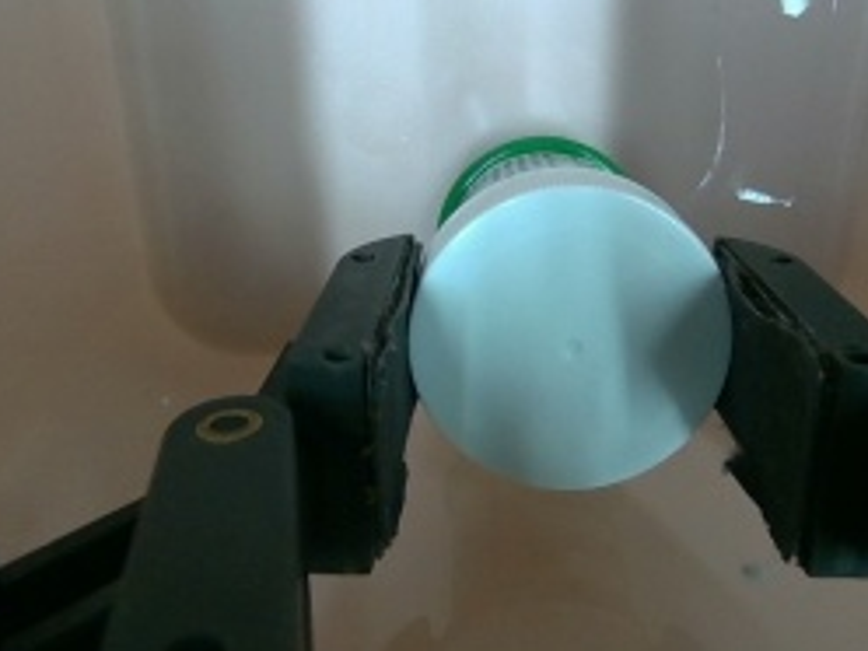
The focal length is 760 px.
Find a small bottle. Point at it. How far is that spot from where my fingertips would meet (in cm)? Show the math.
Where the fingertips would meet: at (555, 291), depth ~ 11.2 cm
Small bottle: at (572, 306), depth ~ 8.7 cm
Forward = object depth - fingertip depth = 8.7 - 11.2 = -2.5 cm
Right of the fingertips ~ 0.0 cm
Down from the fingertips ~ 0.0 cm
Straight-line distance = sqrt(forward**2 + right**2 + down**2) = sqrt((-2.5)**2 + 0.0**2 + 0.0**2) = 2.5 cm
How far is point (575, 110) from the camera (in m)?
0.146
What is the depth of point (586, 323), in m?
0.088
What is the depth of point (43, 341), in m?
0.156
